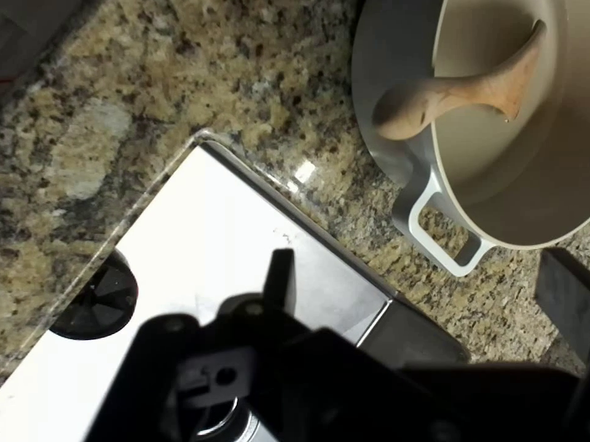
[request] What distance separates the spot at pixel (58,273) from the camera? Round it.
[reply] 29 cm.
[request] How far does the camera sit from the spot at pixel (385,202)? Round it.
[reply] 38 cm.
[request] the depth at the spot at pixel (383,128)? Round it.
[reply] 17 cm.
